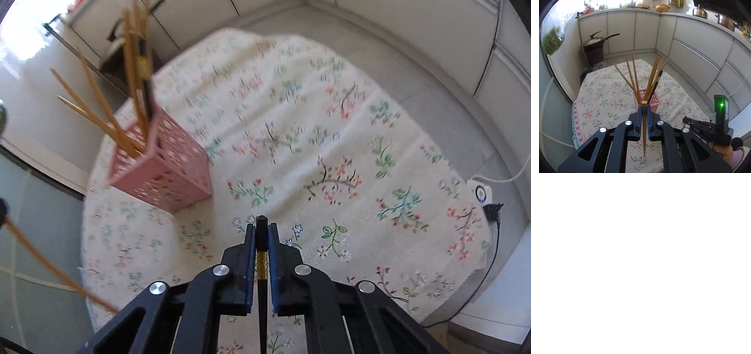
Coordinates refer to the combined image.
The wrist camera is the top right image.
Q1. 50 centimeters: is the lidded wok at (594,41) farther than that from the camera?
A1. yes

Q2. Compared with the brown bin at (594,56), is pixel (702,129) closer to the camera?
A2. yes

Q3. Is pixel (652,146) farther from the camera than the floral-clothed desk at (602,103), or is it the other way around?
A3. floral-clothed desk at (602,103)

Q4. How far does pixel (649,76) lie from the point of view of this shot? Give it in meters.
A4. 0.500

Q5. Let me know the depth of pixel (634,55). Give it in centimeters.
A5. 127.7

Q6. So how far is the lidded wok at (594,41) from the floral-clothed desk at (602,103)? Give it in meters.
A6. 0.739

